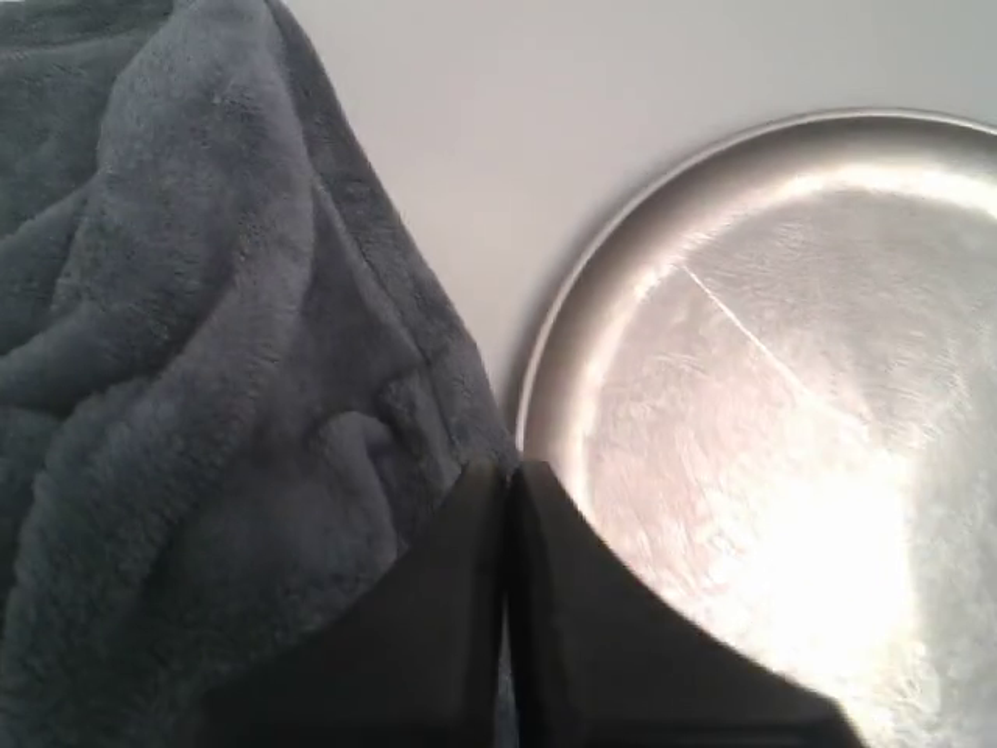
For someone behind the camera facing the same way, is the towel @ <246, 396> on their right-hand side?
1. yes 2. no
2. no
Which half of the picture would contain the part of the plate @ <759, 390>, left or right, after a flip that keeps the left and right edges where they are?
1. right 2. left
1. right
